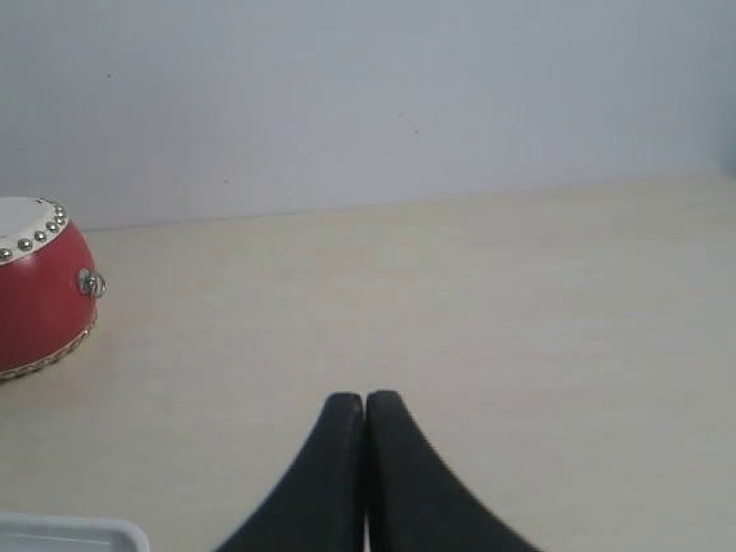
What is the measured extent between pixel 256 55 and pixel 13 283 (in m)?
0.285

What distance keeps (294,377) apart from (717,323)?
30.1cm

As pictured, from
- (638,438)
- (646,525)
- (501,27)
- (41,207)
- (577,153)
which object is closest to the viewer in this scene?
(646,525)

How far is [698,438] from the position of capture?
0.369m

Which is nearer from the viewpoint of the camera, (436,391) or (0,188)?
(436,391)

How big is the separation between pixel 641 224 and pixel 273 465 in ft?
1.359

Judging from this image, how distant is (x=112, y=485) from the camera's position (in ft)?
1.176

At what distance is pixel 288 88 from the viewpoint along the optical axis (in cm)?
59.2

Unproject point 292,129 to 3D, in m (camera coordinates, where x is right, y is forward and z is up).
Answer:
(-0.074, 0.615, 0.143)

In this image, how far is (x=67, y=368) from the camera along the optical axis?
0.460 meters

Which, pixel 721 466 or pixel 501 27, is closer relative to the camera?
pixel 721 466

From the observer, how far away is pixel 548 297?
0.499 m

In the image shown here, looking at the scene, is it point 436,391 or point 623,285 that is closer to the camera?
point 436,391

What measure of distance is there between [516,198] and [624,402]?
31.2cm

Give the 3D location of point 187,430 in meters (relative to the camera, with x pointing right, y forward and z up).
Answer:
(-0.112, 0.394, -0.096)

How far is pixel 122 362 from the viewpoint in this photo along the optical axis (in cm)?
46.2

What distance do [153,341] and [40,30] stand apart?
0.298 meters

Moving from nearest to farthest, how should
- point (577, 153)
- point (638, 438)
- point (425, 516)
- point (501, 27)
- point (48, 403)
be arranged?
point (425, 516), point (638, 438), point (48, 403), point (501, 27), point (577, 153)

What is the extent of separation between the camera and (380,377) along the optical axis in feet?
1.403

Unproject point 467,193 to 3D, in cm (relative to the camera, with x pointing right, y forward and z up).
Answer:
(10.5, 67.1, 8.7)

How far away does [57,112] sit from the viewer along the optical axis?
58.9 cm

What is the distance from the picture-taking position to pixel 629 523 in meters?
0.323

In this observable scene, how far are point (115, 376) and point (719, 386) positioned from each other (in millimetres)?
399
